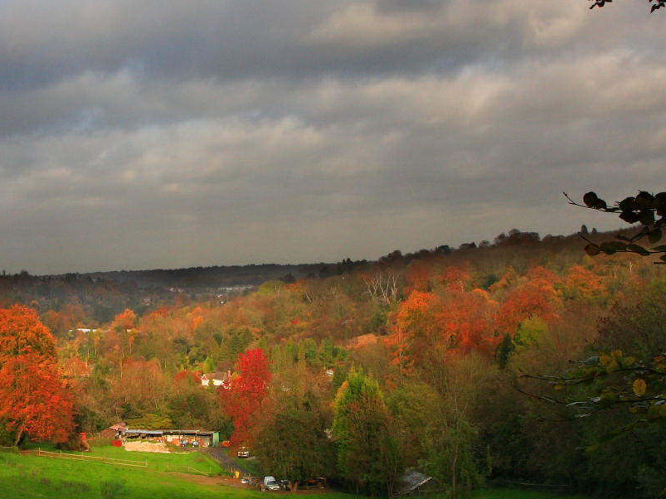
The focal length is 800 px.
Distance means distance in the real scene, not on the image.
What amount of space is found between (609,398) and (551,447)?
135ft

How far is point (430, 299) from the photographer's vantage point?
256 feet

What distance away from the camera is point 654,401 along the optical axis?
3.23m

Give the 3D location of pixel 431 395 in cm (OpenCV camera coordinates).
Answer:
(521, 816, 4559)

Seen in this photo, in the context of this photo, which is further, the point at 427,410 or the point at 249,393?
the point at 249,393

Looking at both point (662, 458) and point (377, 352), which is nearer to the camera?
point (662, 458)

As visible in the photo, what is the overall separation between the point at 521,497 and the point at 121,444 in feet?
103

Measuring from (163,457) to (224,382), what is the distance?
16.3 meters

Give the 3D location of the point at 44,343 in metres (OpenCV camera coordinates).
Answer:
(-17.77, 5.80, 46.84)

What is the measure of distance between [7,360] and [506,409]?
1151 inches

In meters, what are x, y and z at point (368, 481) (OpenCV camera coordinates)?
(1.87, 13.27, 46.11)

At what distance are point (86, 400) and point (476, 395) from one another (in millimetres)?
28763

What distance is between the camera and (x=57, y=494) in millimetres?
31181

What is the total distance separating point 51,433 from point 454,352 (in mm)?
28463

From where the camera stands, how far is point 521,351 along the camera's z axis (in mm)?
50743

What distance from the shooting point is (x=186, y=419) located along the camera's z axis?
6878 centimetres

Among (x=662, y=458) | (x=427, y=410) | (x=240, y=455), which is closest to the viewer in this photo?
(x=662, y=458)

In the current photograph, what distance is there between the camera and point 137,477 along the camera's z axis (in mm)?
41180

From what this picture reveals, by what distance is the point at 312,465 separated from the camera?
47.8m

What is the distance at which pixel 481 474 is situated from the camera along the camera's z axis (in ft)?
125

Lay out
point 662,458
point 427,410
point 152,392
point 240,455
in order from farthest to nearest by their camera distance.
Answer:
point 152,392
point 240,455
point 427,410
point 662,458

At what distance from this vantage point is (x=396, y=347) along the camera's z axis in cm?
6910
